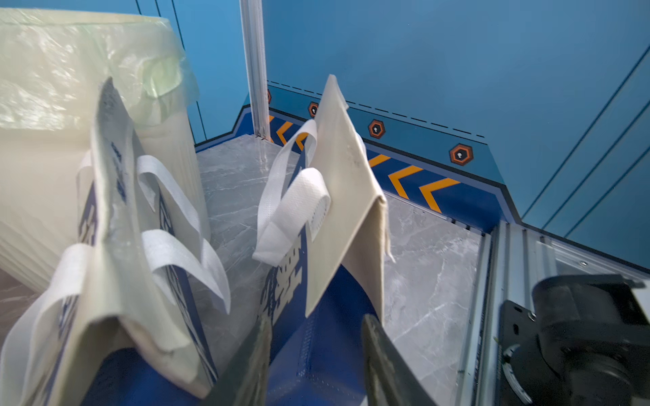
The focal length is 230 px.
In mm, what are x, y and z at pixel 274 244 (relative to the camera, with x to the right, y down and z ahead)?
(-36, 34, 187)

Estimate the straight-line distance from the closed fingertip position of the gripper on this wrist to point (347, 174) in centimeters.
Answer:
6.6

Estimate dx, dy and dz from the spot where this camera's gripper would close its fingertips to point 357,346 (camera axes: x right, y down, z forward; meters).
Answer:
(0.028, 0.047, 0.065)

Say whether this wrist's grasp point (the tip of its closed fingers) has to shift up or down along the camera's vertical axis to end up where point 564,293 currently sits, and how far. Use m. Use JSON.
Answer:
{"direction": "down", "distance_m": 0.032}

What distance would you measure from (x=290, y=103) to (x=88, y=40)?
1.879 feet

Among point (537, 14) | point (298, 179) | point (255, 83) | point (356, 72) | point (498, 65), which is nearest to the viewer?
point (298, 179)

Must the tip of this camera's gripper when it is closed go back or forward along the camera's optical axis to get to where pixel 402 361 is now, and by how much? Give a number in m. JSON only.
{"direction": "back", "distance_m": 0.025}

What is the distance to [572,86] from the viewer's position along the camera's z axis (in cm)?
35.3

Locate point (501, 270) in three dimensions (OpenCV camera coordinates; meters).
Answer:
(0.323, 0.117, 0.399)

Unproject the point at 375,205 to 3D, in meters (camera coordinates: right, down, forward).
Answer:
(0.021, 0.002, 0.082)

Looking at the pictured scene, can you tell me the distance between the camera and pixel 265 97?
0.74 metres

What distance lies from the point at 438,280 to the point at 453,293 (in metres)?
0.03

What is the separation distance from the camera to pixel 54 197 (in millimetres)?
190

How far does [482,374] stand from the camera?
0.915 ft

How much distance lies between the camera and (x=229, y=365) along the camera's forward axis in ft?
0.22

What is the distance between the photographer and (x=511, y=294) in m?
0.36

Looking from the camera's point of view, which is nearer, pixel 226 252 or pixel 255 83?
pixel 226 252

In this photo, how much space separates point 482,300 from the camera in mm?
354

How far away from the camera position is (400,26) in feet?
1.48

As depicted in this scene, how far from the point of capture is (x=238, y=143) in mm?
704

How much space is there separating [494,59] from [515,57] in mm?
29

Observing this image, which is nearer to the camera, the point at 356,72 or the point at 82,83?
the point at 82,83

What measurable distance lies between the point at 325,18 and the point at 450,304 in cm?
60.7

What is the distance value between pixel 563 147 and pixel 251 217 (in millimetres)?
572

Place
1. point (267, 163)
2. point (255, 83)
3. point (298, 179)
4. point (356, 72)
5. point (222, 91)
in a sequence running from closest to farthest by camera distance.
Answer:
point (298, 179)
point (356, 72)
point (267, 163)
point (222, 91)
point (255, 83)

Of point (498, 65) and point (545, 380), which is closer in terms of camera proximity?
point (545, 380)

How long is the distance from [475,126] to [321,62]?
0.39 m
